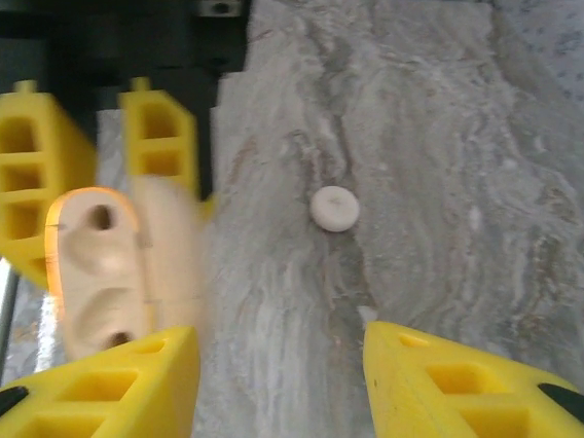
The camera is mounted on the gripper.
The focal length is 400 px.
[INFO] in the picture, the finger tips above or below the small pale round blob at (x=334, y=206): Below.
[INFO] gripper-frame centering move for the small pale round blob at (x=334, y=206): 5.6 centimetres to the right, 11.0 centimetres down.
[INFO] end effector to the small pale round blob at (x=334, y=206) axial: 28.4 centimetres.
